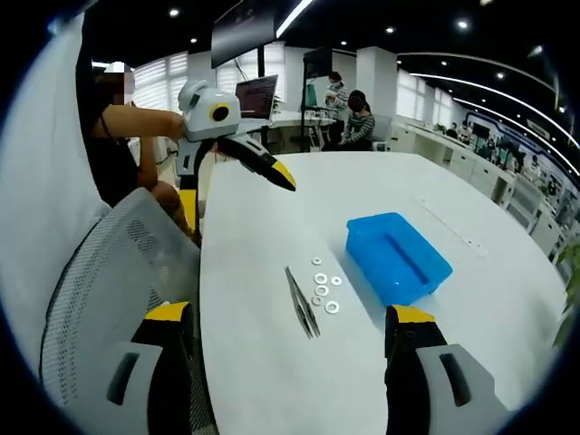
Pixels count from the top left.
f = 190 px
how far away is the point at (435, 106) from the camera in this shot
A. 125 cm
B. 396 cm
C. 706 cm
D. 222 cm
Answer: B. 396 cm
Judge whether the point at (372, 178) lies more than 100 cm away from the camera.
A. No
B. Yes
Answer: A. No
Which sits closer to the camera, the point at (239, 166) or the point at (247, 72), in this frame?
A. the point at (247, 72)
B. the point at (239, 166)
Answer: B. the point at (239, 166)
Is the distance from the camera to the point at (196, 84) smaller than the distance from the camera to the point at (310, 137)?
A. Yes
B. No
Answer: A. Yes
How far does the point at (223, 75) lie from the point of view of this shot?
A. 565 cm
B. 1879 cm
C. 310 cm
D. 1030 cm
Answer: C. 310 cm
